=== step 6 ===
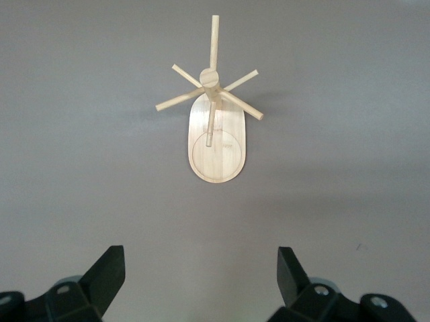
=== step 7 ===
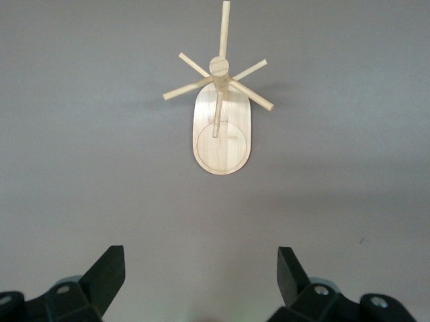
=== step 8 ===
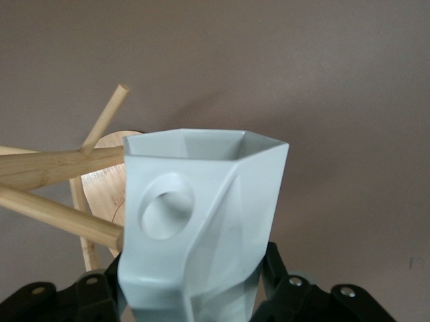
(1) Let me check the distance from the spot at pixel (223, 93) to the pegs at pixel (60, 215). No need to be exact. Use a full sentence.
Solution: A string stretched from the spot at pixel (223, 93) to the pegs at pixel (60, 215) would measure 31 centimeters.
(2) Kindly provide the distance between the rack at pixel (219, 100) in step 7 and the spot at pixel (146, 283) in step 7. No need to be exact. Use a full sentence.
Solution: In the real scene, the rack at pixel (219, 100) in step 7 and the spot at pixel (146, 283) in step 7 are separated by 52 centimeters, point to point.
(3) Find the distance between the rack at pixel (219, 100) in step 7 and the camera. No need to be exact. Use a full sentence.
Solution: The distance from the camera to the rack at pixel (219, 100) in step 7 is 46 centimeters.
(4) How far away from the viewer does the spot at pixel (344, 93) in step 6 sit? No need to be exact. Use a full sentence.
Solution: The estimated depth of the spot at pixel (344, 93) in step 6 from the camera is 61 centimeters.
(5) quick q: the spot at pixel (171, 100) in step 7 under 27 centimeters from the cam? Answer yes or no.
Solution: no
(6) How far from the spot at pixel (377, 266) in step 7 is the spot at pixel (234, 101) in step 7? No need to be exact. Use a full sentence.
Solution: The actual distance between the spot at pixel (234, 101) in step 7 and the spot at pixel (377, 266) in step 7 is close to 55 centimeters.
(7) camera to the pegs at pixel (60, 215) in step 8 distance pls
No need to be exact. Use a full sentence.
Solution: The pegs at pixel (60, 215) in step 8 lies at roughly 11 centimeters from the camera.
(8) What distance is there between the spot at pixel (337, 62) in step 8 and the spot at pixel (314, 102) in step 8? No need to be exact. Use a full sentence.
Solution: The real-world distance between the spot at pixel (337, 62) in step 8 and the spot at pixel (314, 102) in step 8 is approximately 7 centimeters.
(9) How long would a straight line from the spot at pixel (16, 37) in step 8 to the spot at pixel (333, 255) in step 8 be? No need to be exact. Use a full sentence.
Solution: The direct distance between the spot at pixel (16, 37) in step 8 and the spot at pixel (333, 255) in step 8 works out to 56 centimeters.
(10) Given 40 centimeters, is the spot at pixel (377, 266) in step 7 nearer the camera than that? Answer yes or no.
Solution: no
